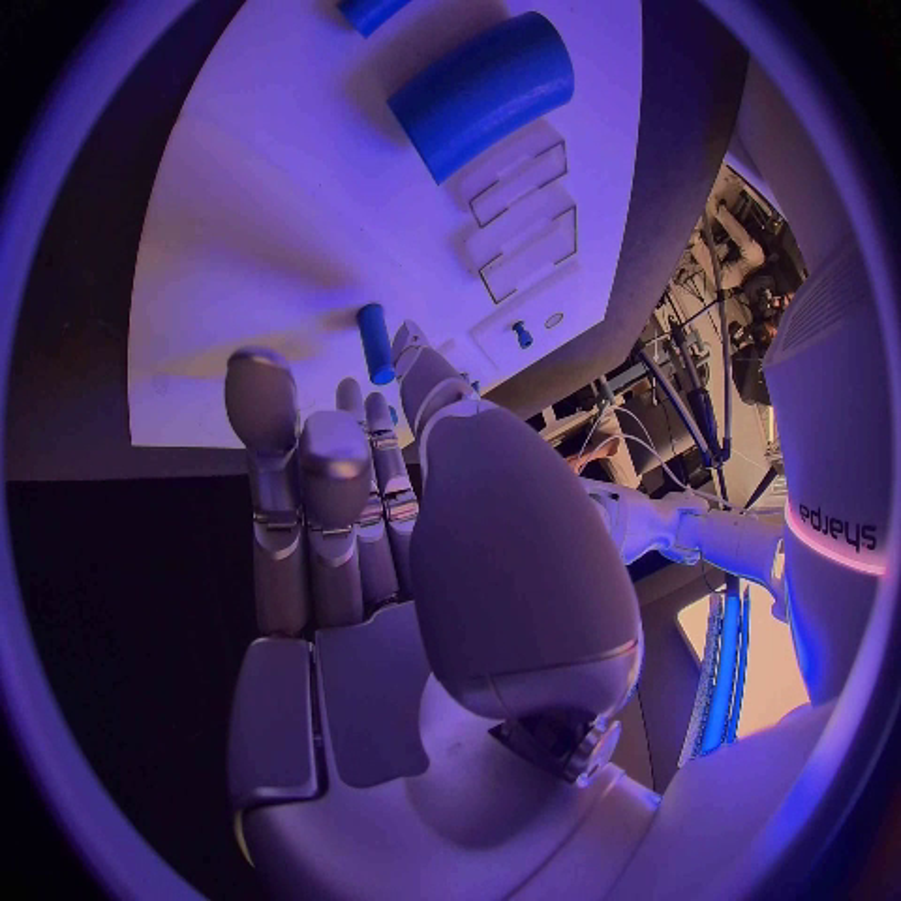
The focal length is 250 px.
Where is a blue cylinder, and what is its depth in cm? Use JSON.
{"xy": [376, 346], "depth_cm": 12.9}
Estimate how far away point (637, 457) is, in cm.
126.3
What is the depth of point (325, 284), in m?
0.122
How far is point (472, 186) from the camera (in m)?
0.100
